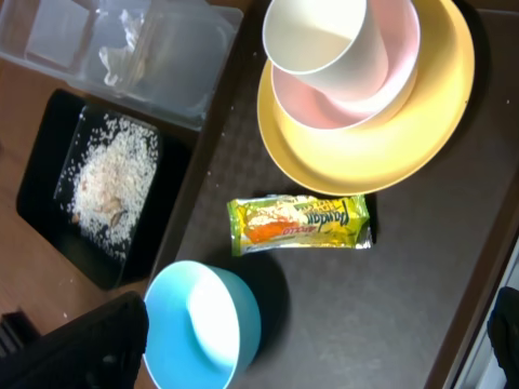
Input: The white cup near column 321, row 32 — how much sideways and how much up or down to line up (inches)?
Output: 0.2 in to the right and 2.8 in up should do it.
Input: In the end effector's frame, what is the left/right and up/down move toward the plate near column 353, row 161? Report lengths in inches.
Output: To line the gripper up with the plate near column 353, row 161 in its own frame, it should move 1.3 in to the right and 1.0 in down.
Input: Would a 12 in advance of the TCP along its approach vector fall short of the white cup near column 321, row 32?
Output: no
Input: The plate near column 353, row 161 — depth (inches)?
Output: Approximately 11.5 in.
